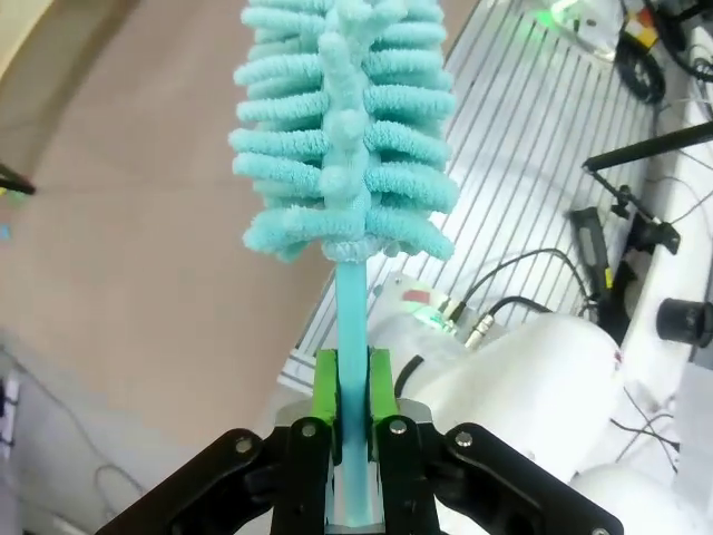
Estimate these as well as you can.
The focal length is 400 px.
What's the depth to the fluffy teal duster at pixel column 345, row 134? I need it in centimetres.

9.6cm.

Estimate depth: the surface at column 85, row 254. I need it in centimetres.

41.5cm.

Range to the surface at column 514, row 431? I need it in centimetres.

26.5cm.

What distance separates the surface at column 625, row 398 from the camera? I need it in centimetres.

60.6cm.

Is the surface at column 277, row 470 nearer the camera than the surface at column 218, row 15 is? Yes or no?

Yes.

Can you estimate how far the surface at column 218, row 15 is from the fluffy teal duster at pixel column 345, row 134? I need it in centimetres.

49.4cm.

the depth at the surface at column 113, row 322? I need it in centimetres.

42.7cm.

